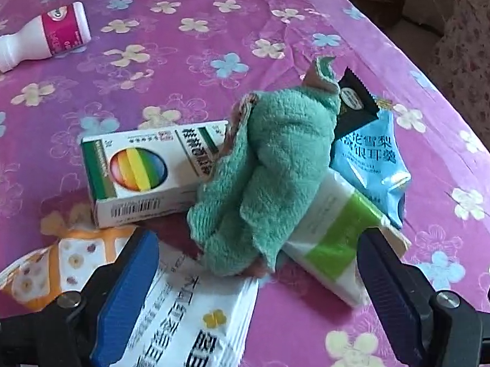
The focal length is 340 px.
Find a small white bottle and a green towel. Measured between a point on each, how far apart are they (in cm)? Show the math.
Small white bottle: pixel (59, 30), depth: about 28.7 cm
Green towel: pixel (272, 163), depth: about 16.7 cm
Gap in the image plane: about 24.3 cm
Depth gap = 28.7 - 16.7 = 12.0 cm
Straight-line distance = sqrt(gap in the image plane^2 + depth gap^2) = sqrt(24.3^2 + 12.0^2) = 27.1 cm
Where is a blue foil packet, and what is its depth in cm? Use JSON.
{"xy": [366, 158], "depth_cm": 23.6}
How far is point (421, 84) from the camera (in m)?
0.36
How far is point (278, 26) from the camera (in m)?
0.41
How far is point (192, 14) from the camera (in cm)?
40.1
